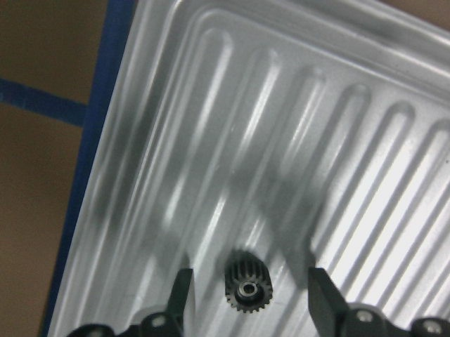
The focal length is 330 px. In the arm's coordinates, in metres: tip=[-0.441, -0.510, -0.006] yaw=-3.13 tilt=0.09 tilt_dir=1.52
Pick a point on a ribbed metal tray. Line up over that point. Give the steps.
Ribbed metal tray: pixel (277, 130)
Spot straight below the gripper: (250, 286)
Error right in the picture ≈ 0.012 m
Error up in the picture ≈ 0.076 m
Picture right, in the arm's axes = (cos(yaw), sin(yaw)) = (cos(-3.13), sin(-3.13)) = (-1.000, -0.012)
Picture up, in the arm's axes = (-sin(yaw), cos(yaw)) = (0.012, -1.000)
Move = error right × picture right + error up × picture up = 0.012 × (-1.000, -0.012) + 0.076 × (0.012, -1.000) = (-0.011, -0.076) m
New position = tip + move = (-0.441, -0.510) + (-0.011, -0.076) = (-0.452, -0.586) m
Distance to move = √((-0.011)² + (-0.076)²) = 0.077 m
Already lined up (within 0.02 m)? 0.077 ≥ 0.02, so no
